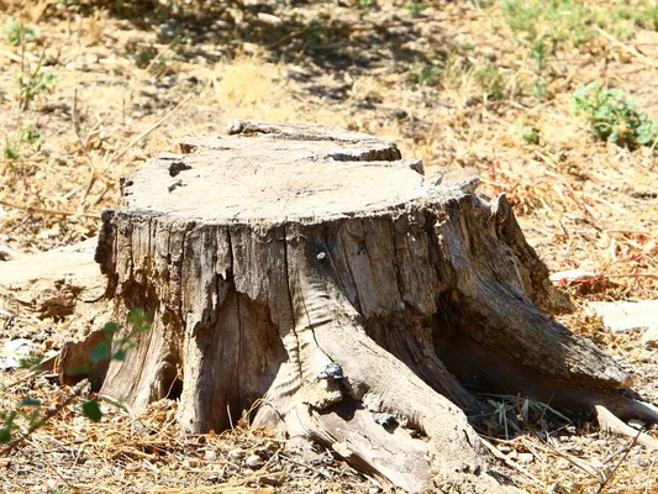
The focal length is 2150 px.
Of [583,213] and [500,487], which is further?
[583,213]

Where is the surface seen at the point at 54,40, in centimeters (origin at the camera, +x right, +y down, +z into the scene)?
(-190, -143, 1492)

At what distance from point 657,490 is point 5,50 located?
29.7ft

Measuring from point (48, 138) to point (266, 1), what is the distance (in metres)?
4.72

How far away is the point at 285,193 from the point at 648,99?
7589mm

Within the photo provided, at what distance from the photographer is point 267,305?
265 inches

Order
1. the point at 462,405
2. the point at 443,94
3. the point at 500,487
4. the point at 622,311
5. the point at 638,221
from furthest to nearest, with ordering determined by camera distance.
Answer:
the point at 443,94
the point at 638,221
the point at 622,311
the point at 462,405
the point at 500,487

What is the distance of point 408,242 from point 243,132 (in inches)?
105

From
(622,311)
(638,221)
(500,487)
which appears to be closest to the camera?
(500,487)

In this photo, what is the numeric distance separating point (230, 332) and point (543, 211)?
16.3 ft

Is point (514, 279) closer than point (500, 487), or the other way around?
point (500, 487)

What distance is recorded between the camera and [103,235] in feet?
23.0

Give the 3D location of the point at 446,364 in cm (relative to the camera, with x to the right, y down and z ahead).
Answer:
(41, 41, 746)

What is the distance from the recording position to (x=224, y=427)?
22.9 ft

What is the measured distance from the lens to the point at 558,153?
1311 centimetres

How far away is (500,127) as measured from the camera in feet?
45.4

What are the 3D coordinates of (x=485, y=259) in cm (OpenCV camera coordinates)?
(54, 4, 744)

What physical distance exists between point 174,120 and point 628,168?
9.15ft

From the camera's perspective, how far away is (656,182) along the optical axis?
1259cm

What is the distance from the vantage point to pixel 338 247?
6.71 meters

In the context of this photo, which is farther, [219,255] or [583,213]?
[583,213]

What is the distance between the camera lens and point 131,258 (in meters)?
6.94

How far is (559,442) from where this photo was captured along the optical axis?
687 centimetres
